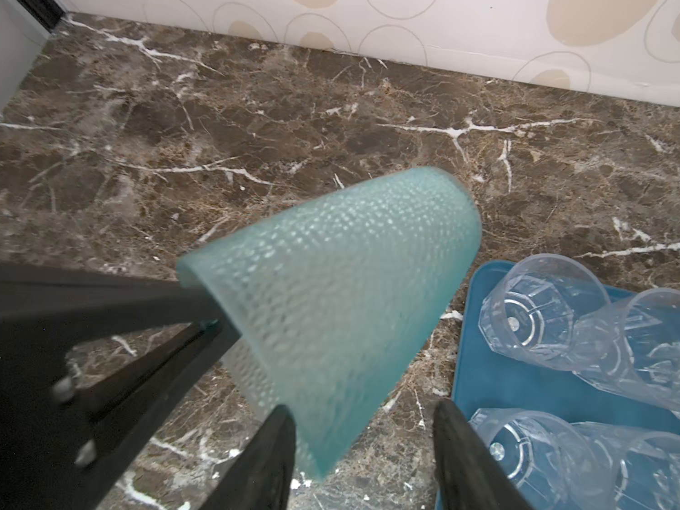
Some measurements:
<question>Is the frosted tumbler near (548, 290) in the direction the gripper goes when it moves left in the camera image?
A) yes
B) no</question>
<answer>B)</answer>
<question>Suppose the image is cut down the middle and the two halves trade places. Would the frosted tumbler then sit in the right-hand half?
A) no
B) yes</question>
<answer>A)</answer>
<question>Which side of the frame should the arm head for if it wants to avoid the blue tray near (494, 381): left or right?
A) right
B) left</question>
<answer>B)</answer>
